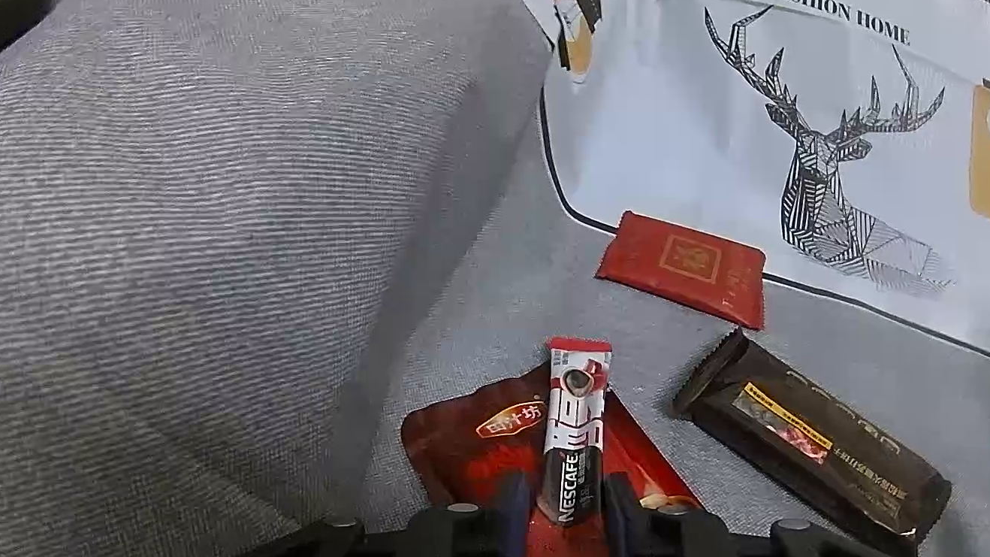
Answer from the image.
Question: Sweeping upward from the bottom border of the picture, would the long black snack packet at pixel [741, 395] be reached after the red packet at pixel [707, 273]?
Answer: no

Question: Which has less clearance from the photo's bottom edge, the red packet at pixel [707, 273] or the long black snack packet at pixel [741, 395]?
Answer: the long black snack packet

